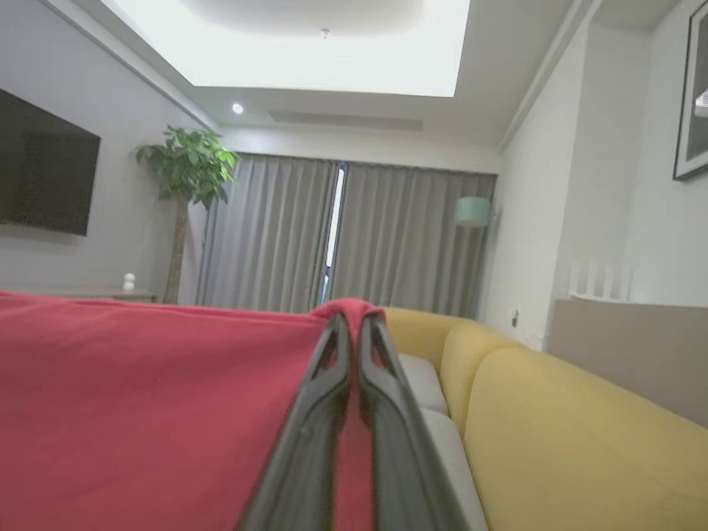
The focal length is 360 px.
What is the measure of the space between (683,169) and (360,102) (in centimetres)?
247.1

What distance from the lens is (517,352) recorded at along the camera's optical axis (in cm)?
121.9

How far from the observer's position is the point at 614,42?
162.5cm

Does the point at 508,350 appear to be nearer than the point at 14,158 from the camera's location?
Yes

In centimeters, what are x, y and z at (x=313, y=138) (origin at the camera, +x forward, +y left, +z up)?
(380.2, 41.6, 128.9)

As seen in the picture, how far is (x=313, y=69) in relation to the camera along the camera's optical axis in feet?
9.949

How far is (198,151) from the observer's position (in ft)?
10.008

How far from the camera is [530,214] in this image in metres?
2.135

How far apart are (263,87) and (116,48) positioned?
1.063 meters

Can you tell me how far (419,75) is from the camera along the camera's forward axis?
285.3 cm

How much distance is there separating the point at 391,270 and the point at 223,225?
6.149 ft

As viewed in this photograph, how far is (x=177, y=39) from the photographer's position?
2887mm

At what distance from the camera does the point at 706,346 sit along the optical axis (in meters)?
0.688

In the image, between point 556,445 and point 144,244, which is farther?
point 144,244

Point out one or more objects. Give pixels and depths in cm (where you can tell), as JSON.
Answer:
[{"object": "garment", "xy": [86, 399]}, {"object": "yellow sofa", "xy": [587, 442], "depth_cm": 53.8}]

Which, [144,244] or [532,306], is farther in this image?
[144,244]

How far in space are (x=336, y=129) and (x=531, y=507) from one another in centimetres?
365.5

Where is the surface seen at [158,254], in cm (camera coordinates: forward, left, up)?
(330.3, 178.3, 9.7)
